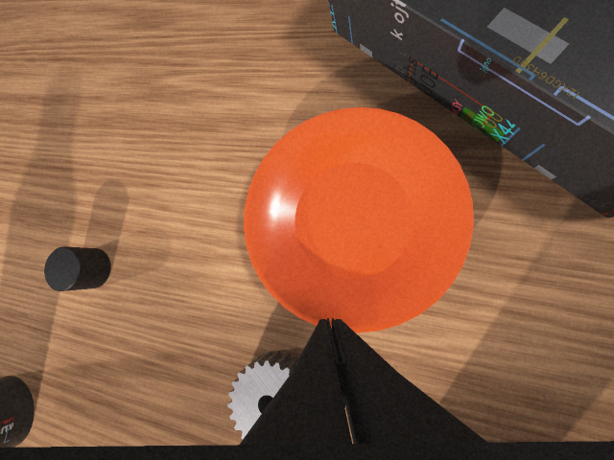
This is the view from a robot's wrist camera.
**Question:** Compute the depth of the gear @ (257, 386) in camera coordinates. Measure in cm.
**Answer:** 19.0 cm

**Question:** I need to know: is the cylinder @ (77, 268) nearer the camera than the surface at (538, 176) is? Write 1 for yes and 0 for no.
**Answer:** 0

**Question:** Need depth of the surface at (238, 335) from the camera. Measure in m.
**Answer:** 0.221 m

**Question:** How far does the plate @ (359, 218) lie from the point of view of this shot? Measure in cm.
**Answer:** 20.6 cm

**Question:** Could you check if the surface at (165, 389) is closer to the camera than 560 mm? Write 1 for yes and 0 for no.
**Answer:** 1

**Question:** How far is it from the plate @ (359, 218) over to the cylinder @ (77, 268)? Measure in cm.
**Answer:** 20.9 cm

